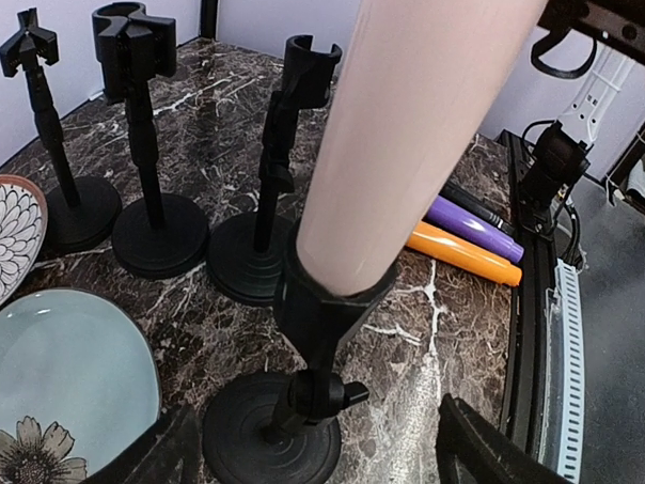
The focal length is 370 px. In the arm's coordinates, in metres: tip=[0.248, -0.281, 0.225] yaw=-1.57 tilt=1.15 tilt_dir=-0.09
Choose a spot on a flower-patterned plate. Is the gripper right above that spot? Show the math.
Flower-patterned plate: pixel (12, 205)
Where the gripper would land: (269, 468)
Offset right in the picture ≈ -0.335 m
Offset up in the picture ≈ 0.227 m
Picture right, in the arm's axes = (cos(yaw), sin(yaw)) = (cos(-1.57), sin(-1.57)) = (0.001, -1.000)
Picture up, in the arm's axes = (-sin(yaw), cos(yaw)) = (1.000, 0.001)
Move = offset right * picture right + offset up * picture up = -0.335 * (0.001, -1.000) + 0.227 * (1.000, 0.001) = (0.227, 0.335) m
Target = tip + move = (0.248, -0.281) + (0.227, 0.335) = (0.475, 0.054) m
Distance to move = sqrt(0.227^2 + 0.335^2) = 0.405 m
Lined up (within 0.02 m)? 0.405 >= 0.02, so no
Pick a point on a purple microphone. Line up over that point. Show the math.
Purple microphone: pixel (443, 214)
Where the gripper would land: (269, 468)
Offset right in the picture ≈ 0.199 m
Offset up in the picture ≈ 0.282 m
Picture right, in the arm's axes = (cos(yaw), sin(yaw)) = (cos(-1.57), sin(-1.57)) = (0.001, -1.000)
Picture up, in the arm's axes = (-sin(yaw), cos(yaw)) = (1.000, 0.001)
Move = offset right * picture right + offset up * picture up = 0.199 * (0.001, -1.000) + 0.282 * (1.000, 0.001) = (0.282, -0.199) m
Target = tip + move = (0.248, -0.281) + (0.282, -0.199) = (0.530, -0.480) m
Distance to move = sqrt(0.282^2 + (-0.199)^2) = 0.345 m
Lined up already (within 0.02 m)? 0.345 >= 0.02, so no
